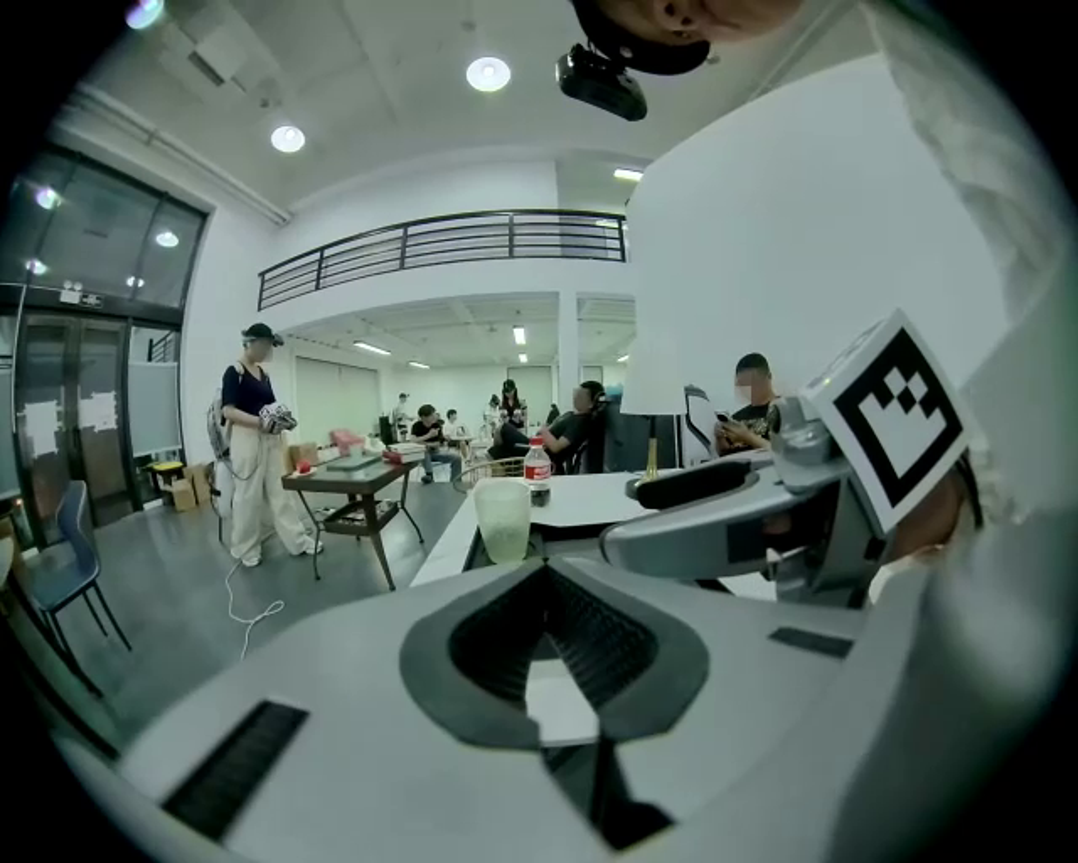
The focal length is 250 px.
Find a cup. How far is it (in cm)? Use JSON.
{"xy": [502, 521], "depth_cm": 31.8}
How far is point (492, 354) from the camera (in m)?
6.147
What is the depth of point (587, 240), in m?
3.024
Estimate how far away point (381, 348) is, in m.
5.097
